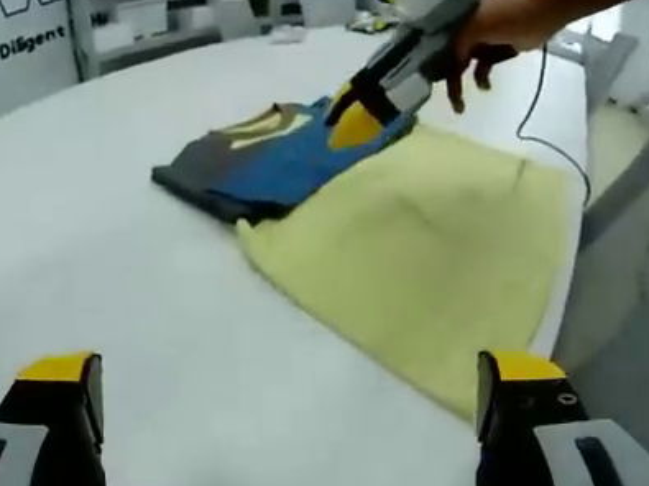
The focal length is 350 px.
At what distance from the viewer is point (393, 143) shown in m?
0.43

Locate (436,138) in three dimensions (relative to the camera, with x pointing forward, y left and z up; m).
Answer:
(0.450, -0.156, 0.140)

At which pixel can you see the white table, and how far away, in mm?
(92, 283), 240 mm

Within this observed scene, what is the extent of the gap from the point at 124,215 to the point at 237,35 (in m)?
2.19

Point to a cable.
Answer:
(538,140)

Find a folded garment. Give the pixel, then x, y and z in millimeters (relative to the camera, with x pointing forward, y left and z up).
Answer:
(257, 151), at (397, 79, 107)

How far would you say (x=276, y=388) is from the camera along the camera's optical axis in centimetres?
19.3

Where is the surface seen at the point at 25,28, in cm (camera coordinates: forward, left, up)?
(135.2, 201.6, 138.3)

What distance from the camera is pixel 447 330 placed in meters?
0.23

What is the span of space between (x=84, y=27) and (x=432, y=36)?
2114 millimetres

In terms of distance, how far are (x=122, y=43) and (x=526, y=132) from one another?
218.2 cm

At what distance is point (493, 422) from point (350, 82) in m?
0.31

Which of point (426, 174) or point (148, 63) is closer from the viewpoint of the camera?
point (426, 174)

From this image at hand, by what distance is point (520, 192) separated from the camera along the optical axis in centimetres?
35.7

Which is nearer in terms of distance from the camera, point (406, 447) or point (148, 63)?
point (406, 447)

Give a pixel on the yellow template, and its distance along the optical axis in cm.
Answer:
(421, 242), 29.1 cm

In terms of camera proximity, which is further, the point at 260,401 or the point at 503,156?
the point at 503,156

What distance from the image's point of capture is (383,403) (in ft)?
0.62

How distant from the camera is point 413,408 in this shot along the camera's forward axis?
0.18 m

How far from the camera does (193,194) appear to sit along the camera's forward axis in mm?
320

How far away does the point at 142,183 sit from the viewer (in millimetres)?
354
